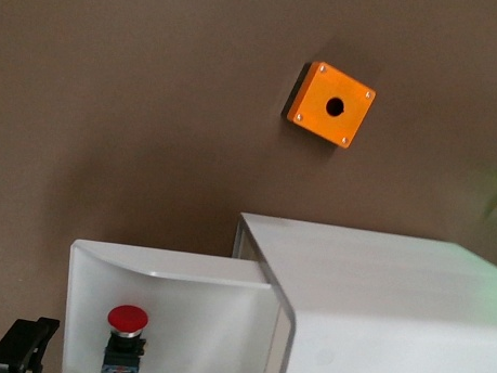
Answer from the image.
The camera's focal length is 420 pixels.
the red button grasp width (mm) ... 37
which farther the orange box or the red button ... orange box
required jaw opening for the orange box (mm) ... 85
